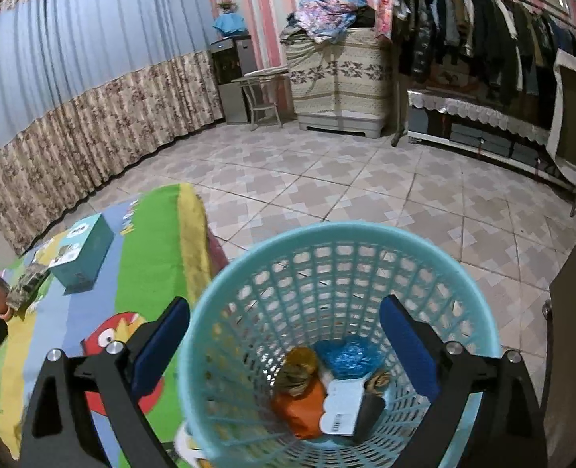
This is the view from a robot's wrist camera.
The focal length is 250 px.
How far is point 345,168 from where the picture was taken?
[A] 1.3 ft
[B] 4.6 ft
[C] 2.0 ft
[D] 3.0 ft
B
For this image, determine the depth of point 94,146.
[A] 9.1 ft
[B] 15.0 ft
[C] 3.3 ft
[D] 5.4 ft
D
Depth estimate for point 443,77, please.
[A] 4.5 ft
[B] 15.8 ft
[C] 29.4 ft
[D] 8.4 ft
A
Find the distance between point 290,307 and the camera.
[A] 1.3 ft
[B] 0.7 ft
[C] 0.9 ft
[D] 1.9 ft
C
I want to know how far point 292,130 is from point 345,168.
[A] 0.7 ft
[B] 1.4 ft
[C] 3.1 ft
C
